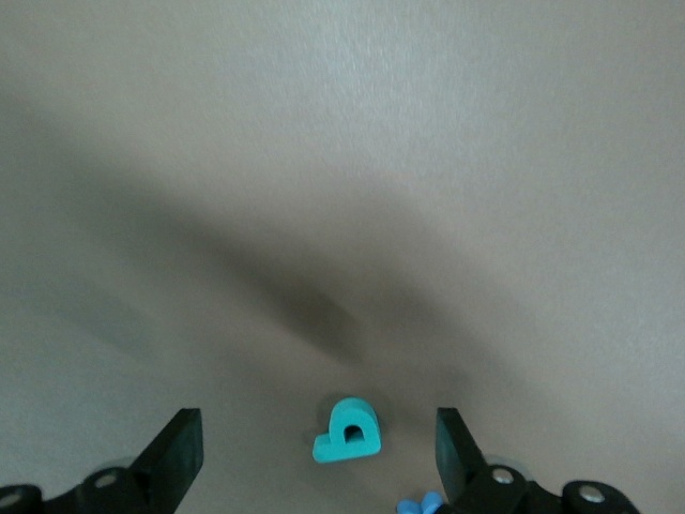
- Report the depth value at the point at <221, 53>. Use cm.
= 15.6
- Distance from the point at <221, 53> to the point at <400, 342>? Use cm.
= 13.7
- Tell me the distance from the viewpoint to the point at <636, 243>. Use cm.
= 17.0
- If you stretched a string from the teal letter at <348, 432> straight to the point at <52, 380>, how long would it be? Use cm.
= 13.7
- Is the point at <503, 42> or is the teal letter at <348, 432> the farther one from the camera?
= teal letter at <348, 432>
- what is distance between the point at <324, 484> and the point at <503, 42>
Use cm.
= 20.6
